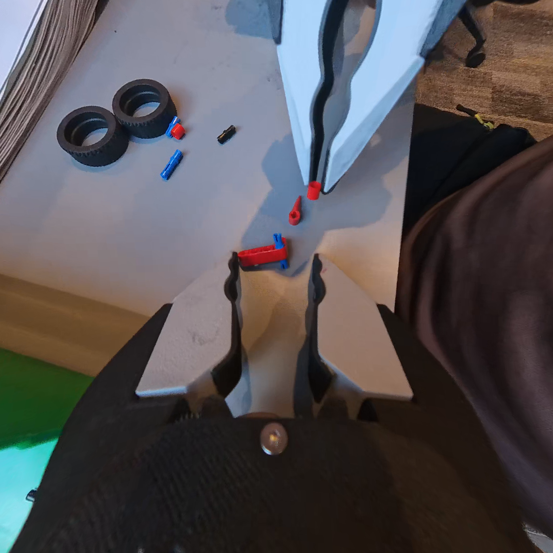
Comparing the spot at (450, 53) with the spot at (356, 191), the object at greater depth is the spot at (450, 53).
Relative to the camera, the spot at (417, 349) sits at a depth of 7.4 centimeters.
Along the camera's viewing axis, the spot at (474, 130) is 27.0 centimeters out.
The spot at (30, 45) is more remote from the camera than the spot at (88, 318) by 2.7 centimeters.
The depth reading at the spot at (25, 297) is 15.1 centimeters.
